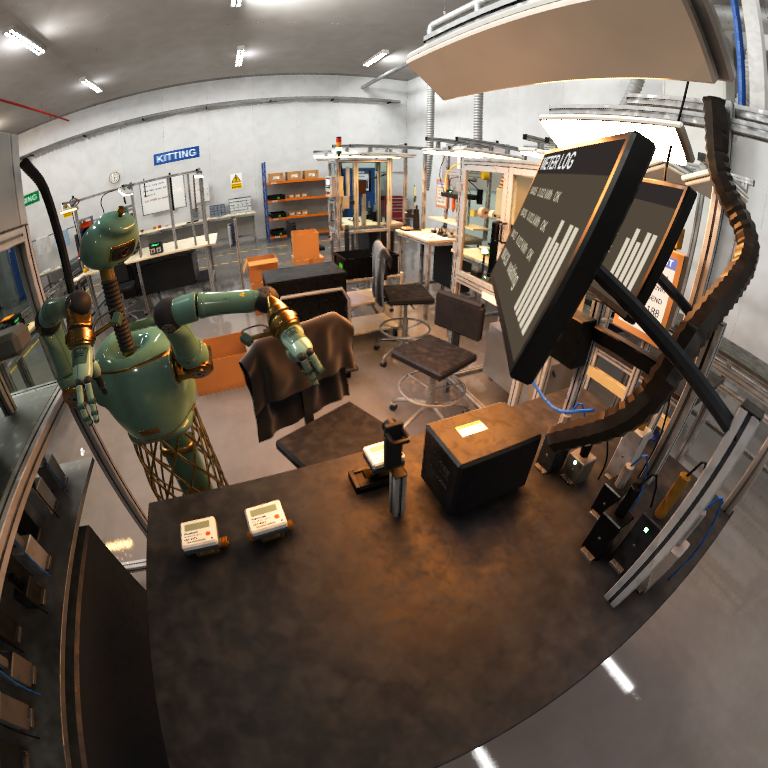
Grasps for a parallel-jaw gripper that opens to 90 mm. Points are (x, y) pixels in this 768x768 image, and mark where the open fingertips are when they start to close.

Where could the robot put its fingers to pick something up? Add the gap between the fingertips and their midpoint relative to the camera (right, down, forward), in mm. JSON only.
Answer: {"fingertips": [[632, 473], [650, 493]], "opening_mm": 60, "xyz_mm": [520, 201, 600]}

